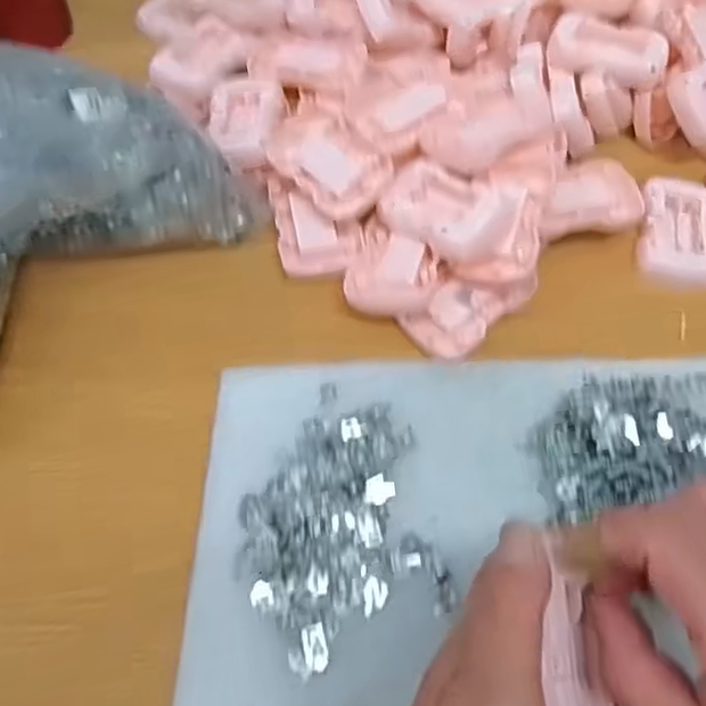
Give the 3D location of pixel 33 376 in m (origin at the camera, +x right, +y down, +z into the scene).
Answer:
(-0.187, 0.010, 0.477)

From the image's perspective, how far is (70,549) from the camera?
1.569ft

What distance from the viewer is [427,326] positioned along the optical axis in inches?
18.38

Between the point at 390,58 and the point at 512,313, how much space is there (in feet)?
0.82

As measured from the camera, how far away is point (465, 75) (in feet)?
1.95

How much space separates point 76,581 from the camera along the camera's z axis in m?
0.48

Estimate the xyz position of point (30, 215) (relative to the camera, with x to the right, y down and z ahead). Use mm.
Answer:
(-201, -88, 485)

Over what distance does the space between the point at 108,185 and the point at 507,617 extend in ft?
1.16

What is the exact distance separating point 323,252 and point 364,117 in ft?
0.34

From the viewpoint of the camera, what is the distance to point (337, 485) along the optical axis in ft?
1.37

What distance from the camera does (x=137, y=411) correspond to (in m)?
0.51

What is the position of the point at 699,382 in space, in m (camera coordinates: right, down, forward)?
(0.205, 0.016, 0.448)

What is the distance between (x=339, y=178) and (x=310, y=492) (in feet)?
0.67

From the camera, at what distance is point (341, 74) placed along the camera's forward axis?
574 millimetres

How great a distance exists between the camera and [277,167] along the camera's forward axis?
51.5cm

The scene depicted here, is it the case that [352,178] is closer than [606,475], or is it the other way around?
[606,475]

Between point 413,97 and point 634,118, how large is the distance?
0.18 m

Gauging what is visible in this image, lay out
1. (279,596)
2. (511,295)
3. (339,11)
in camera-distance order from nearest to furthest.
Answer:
(279,596)
(511,295)
(339,11)

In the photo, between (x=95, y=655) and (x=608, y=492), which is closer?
(x=608, y=492)

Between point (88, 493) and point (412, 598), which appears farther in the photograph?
point (88, 493)

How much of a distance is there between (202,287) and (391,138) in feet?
0.55

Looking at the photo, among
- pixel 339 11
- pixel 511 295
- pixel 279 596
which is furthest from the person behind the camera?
pixel 339 11

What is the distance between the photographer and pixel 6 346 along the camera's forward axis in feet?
1.56
